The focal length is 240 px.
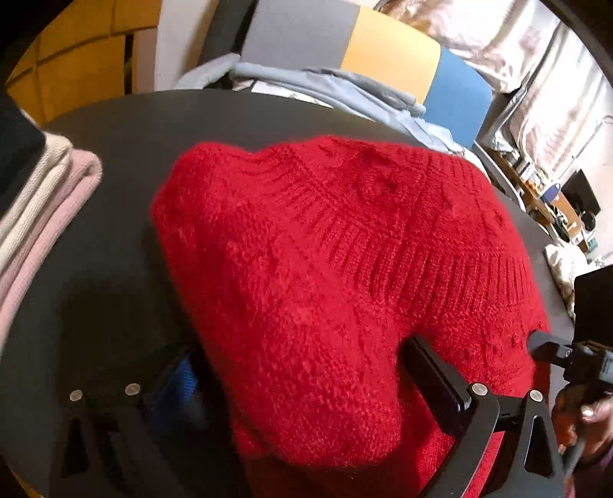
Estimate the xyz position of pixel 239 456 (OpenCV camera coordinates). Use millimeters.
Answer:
(-30, 86, 79)

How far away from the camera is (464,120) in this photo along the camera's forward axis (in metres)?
0.74

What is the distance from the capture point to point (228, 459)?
0.258ft

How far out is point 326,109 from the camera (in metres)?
0.33

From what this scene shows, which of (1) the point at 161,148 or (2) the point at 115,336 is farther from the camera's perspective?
(1) the point at 161,148

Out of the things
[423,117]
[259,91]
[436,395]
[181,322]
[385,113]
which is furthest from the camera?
[423,117]

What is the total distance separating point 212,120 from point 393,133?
31.4cm

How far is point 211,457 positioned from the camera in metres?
0.08

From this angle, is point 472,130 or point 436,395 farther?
point 472,130

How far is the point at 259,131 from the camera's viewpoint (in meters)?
0.23

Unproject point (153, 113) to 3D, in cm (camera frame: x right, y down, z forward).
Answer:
(-20.3, -20.7, 21.4)

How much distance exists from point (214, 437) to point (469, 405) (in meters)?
0.11

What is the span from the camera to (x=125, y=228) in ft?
0.41

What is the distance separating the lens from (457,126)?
2.525 feet

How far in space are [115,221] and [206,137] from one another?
0.13 m

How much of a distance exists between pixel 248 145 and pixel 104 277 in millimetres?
178

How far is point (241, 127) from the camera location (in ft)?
0.75

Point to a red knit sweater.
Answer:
(326, 268)
